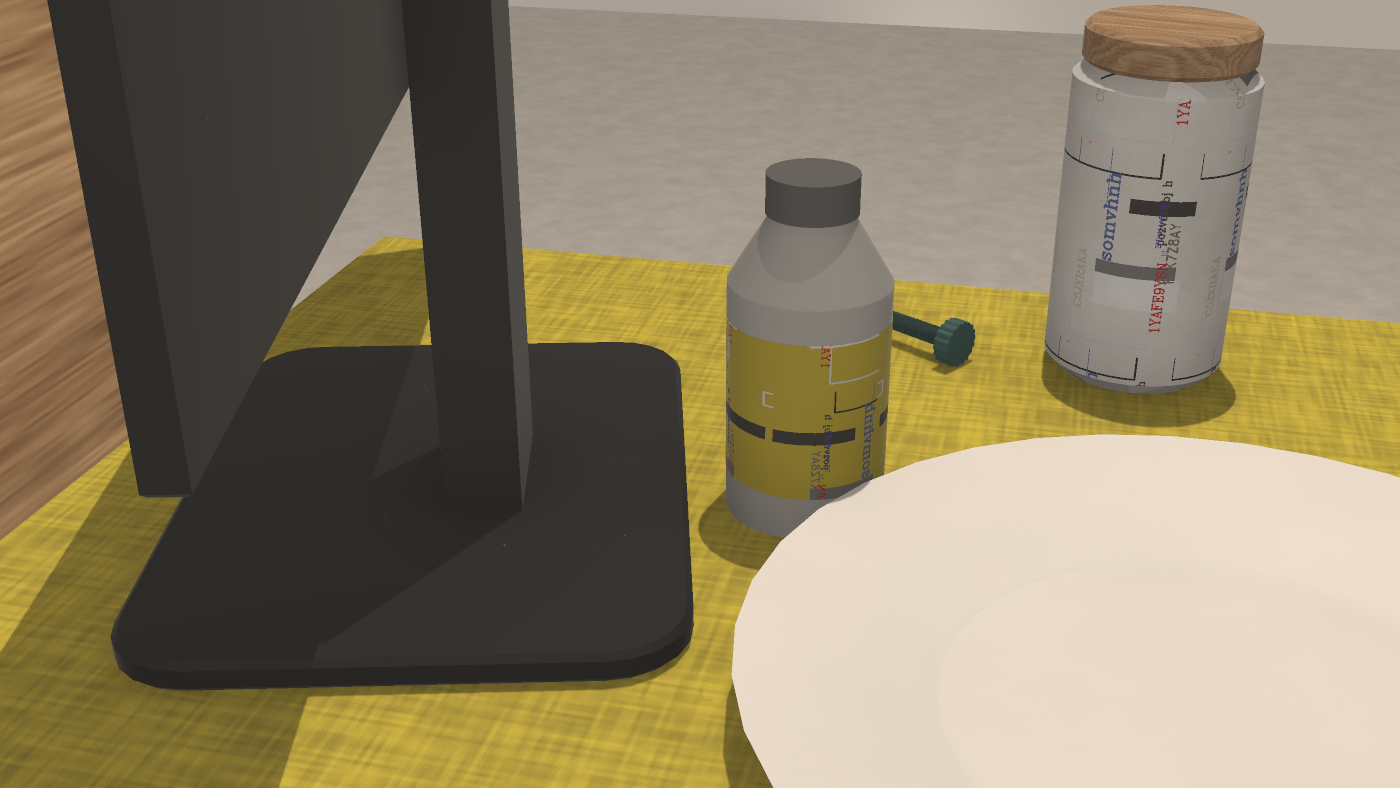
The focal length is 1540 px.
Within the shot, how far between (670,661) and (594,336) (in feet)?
0.78

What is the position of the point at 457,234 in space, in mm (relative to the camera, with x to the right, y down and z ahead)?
(-73, -48, 463)

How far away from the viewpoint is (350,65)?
0.36 metres

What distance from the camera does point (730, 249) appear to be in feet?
10.09

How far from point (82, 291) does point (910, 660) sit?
1.495 ft

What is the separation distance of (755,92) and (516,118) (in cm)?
66.9

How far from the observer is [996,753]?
40.2 cm

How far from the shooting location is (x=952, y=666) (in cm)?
43.7

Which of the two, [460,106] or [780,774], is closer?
[780,774]

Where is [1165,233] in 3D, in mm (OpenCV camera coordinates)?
(173, -59, 570)

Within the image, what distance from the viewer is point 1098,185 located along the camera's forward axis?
1.888ft

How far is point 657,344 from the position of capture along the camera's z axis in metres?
0.65

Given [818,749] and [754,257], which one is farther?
[754,257]

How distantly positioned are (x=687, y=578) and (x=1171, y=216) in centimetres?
23.7

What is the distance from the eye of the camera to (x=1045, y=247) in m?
3.08

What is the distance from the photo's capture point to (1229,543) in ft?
1.61

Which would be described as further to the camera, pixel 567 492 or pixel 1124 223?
pixel 1124 223
